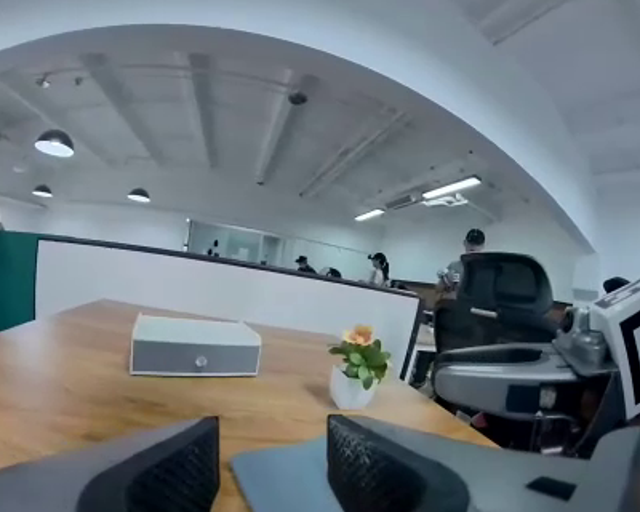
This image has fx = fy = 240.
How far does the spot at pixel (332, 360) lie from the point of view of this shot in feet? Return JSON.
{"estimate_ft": 2.2}
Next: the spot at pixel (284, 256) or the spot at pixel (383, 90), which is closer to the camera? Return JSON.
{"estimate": "spot at pixel (383, 90)"}
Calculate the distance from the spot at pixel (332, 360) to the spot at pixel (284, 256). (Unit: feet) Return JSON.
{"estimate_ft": 16.7}
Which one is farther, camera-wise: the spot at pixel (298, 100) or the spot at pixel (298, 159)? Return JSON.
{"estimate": "spot at pixel (298, 159)"}
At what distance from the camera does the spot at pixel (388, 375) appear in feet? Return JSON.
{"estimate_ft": 2.1}
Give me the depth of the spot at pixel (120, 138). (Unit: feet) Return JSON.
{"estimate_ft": 12.2}
